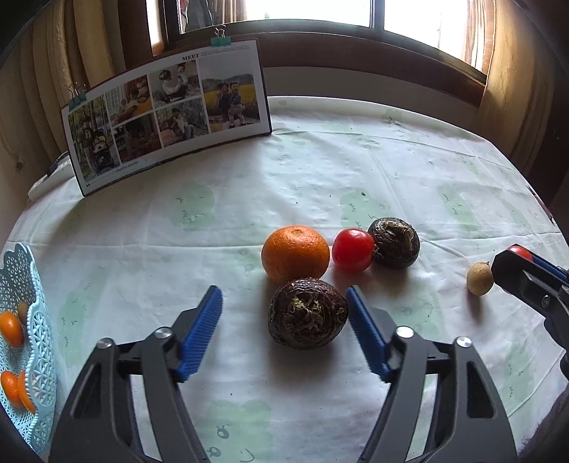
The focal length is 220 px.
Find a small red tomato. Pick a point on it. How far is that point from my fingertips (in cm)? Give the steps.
Where the fingertips would meet: at (281, 290), depth: about 13.1 cm
Small red tomato: at (353, 250), depth: about 12.9 cm
Forward = object depth - fingertip depth = 12.9 - 13.1 = -0.2 cm
Right of the fingertips: about 4.4 cm
Down from the fingertips: about -2.4 cm
Total distance = sqrt(forward^2 + right^2 + down^2) = sqrt((-0.2)^2 + 4.4^2 + (-2.4)^2) = 5.0 cm
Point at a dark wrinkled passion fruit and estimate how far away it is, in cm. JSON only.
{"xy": [308, 312], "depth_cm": 9.5}
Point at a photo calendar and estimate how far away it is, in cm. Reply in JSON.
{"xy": [167, 110], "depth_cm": 21.5}
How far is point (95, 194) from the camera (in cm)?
21.8
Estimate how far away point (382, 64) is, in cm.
46.2
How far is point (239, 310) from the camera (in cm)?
12.5
